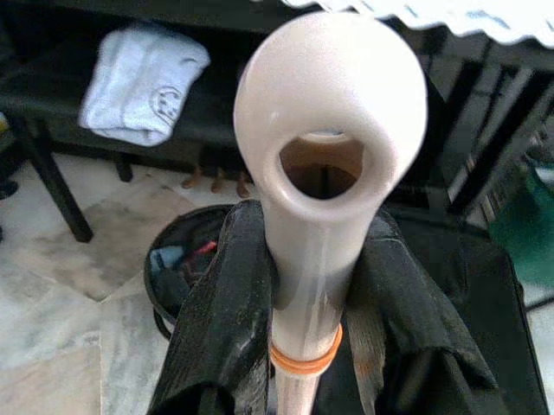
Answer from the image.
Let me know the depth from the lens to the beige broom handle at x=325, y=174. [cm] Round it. About 7 cm.
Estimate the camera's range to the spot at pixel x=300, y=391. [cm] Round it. About 12 cm.
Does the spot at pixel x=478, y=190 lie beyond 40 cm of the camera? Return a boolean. True
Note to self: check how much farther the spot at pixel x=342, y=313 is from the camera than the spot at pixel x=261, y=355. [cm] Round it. About 3 cm.
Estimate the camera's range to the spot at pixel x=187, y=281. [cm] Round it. About 64 cm.
